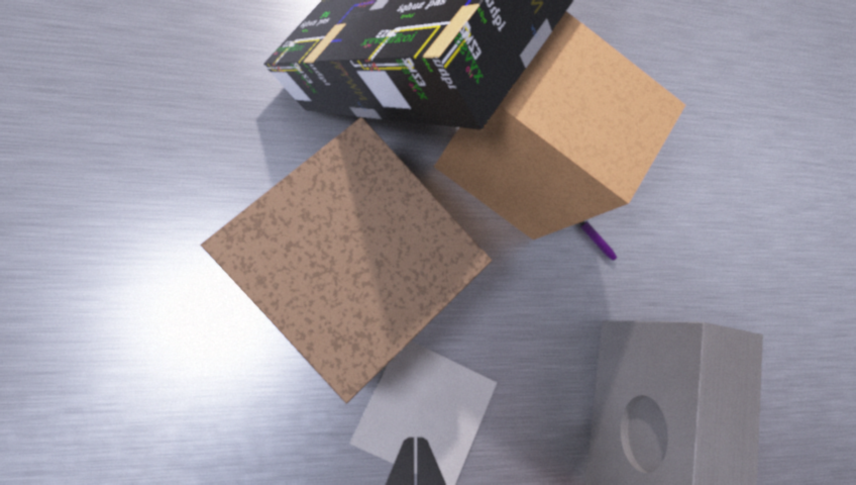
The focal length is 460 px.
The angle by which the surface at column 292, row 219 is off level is 0°.
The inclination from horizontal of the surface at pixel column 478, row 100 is 40°.
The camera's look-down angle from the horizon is 76°.
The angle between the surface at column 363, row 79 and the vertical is 0°.
